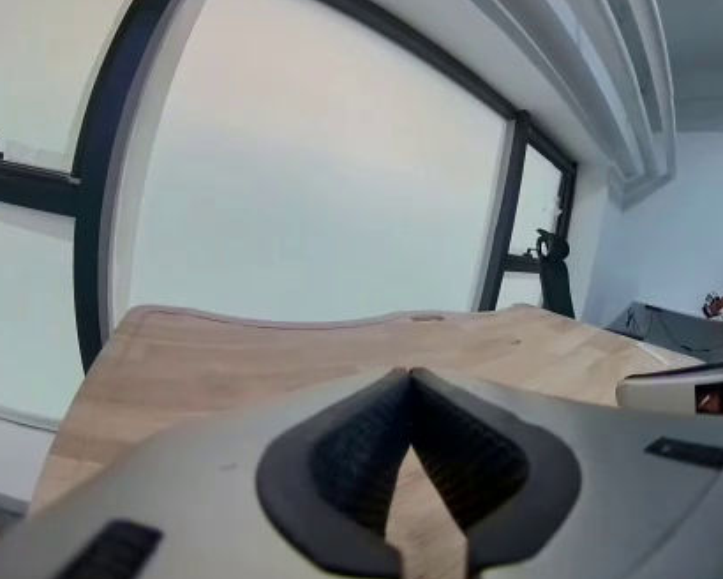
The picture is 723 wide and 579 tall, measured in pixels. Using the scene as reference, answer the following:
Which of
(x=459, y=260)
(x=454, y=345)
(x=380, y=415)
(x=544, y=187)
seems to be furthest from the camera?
(x=544, y=187)

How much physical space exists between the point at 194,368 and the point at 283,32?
0.936 m

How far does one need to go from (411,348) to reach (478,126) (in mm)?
1159

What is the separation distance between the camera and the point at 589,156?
129.0 cm

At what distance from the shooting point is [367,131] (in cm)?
84.8

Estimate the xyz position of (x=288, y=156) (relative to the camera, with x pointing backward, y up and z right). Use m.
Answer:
(-0.767, 0.407, -0.243)

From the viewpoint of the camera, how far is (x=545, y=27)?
0.605 meters

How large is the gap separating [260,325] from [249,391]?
7.71 inches

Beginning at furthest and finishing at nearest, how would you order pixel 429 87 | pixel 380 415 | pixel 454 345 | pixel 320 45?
pixel 429 87, pixel 320 45, pixel 454 345, pixel 380 415

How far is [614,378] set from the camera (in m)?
0.443

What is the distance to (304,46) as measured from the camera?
2.117ft

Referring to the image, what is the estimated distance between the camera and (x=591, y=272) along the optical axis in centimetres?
151.5

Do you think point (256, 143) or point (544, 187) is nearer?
point (256, 143)

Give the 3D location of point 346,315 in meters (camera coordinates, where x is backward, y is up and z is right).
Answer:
(-1.057, -0.100, -0.059)

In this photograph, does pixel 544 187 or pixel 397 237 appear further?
pixel 544 187

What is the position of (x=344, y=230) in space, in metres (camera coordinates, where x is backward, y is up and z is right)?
(-0.938, 0.209, -0.063)

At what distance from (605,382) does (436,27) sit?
4.063ft

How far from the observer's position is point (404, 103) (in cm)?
86.6

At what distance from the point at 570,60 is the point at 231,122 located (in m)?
1.540

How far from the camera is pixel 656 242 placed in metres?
1.537

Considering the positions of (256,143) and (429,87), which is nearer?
(256,143)

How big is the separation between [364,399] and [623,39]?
61.29 inches

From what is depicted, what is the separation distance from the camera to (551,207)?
5.125ft
